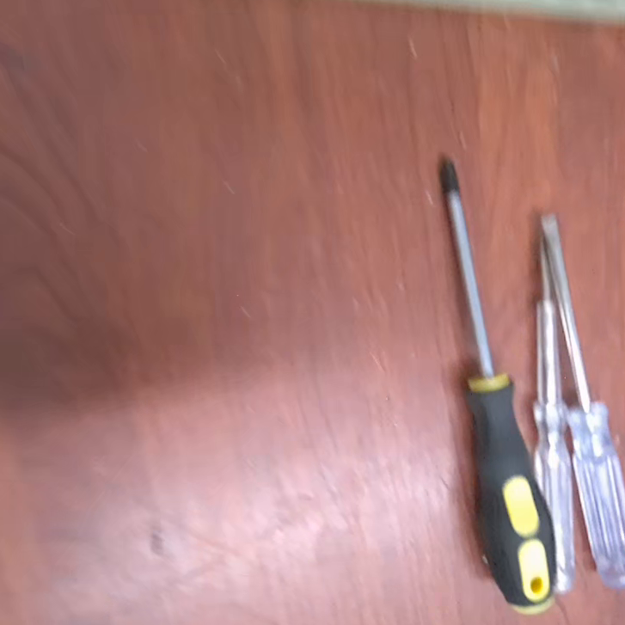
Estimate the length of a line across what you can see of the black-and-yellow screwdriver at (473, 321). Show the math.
Physical size ≈ 15.7 cm
Edge pixels: (442, 162), (532, 612)
Size in pixels = √((532 - 442)² + (612 - 162)²) = 459 px
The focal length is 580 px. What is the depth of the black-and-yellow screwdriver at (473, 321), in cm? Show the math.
Distance = focal length · physical size / size in pixels = 580 · 15.7 / 459 = 19.8 cm
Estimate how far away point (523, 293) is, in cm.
22.2
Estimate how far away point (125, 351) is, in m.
0.186
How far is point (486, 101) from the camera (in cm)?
20.7
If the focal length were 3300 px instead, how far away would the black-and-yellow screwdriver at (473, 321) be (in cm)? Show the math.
Distance = focal length · physical size / size in pixels = 3300 · 15.7 / 459 = 112.9 cm
